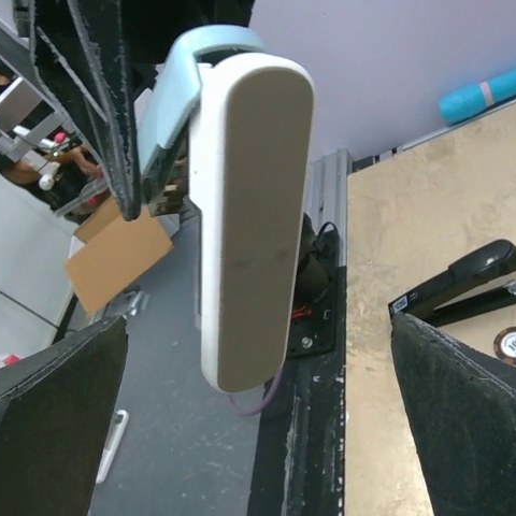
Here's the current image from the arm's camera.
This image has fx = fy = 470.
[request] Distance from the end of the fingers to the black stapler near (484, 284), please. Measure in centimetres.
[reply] Looks like 38.2 cm.
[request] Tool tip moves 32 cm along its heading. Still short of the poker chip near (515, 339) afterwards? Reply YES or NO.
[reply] NO.
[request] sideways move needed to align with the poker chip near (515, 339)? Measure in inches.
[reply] About 9.7 in right, I think.
